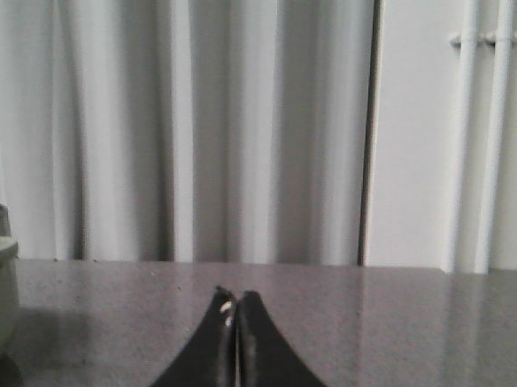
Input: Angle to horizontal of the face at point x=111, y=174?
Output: 89 deg.
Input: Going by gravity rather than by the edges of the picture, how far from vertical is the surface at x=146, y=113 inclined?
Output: 4 deg.
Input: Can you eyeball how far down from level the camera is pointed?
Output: 7 deg.
